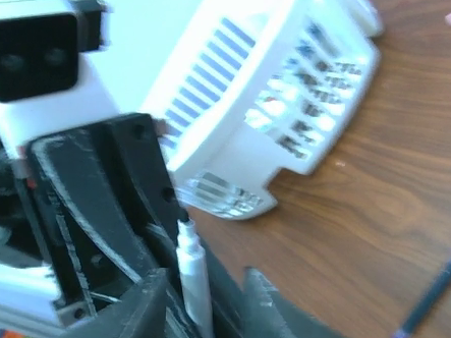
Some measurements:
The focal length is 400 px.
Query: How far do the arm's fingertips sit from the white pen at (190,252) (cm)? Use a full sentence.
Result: Distance from the claw tips to the white pen at (190,252) is estimated at 1.5 cm.
